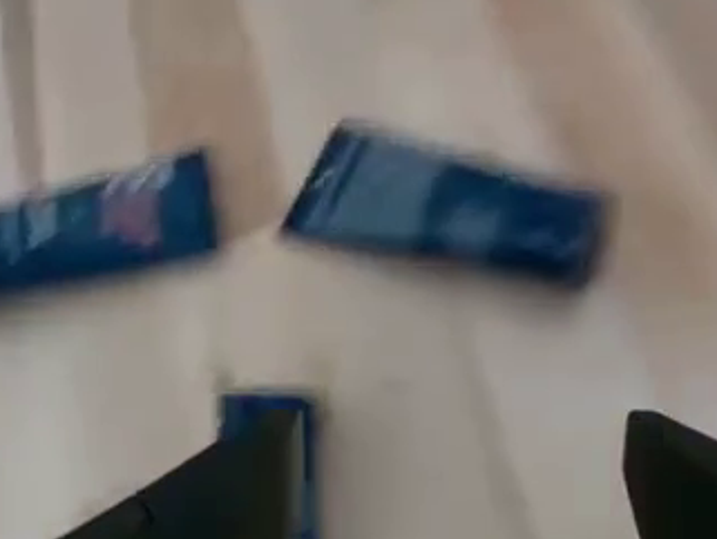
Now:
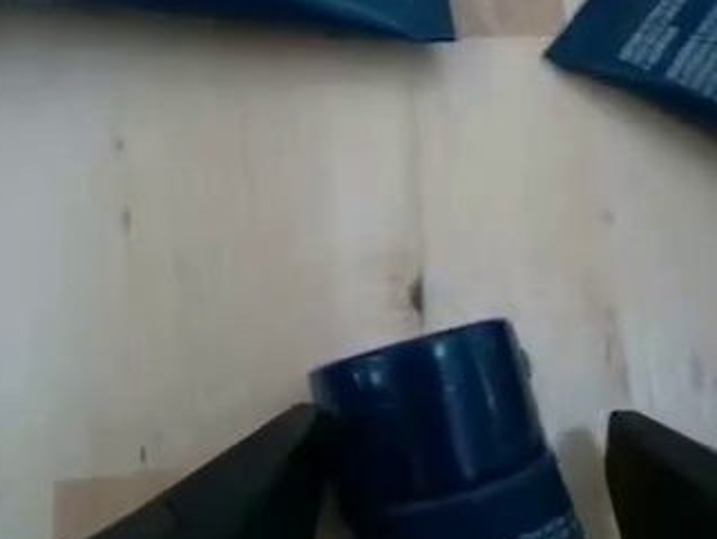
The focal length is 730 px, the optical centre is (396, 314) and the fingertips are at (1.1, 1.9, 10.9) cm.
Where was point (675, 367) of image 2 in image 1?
[361, 387]
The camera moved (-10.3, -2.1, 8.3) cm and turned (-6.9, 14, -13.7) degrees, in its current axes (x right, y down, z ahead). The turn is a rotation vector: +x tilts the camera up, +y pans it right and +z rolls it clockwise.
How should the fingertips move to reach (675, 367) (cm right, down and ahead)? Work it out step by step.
Same point in image 1: (361, 387)
Lens distortion: small
Corrected for the turn = (361, 387) rotated by (6.9, -14, 13.7) degrees = (172, 268)
Parallax in x = 172 − 675 = -503 px
Pixels from centre = 172 − 396 = -224 px
Depth = (focal length × move right − pixels from centre × move ahead) / parallax = (730 × (-10.3) − (-224) × 8.3) / (-503) = (-7519 − (-1859.2)) / (-503) = -5659.8 / (-503) = 11.3 cm
Right of the camera = (x − centre x) × depth / focal length = (675 − 396) × 11.3 / 730 = 4.3 cm
Down from the camera = (y − centre y) × depth / focal length = (367 − 314) × 11.3 / 730 = 0.8 cm
Offset = (right, down, depth) − fingertips = (4.3, 0.8, 11.3) − (1.1, 1.9, 10.9) = (3.2, -1.1, 0.4) cm
Is that point where the fingertips would close? maybe
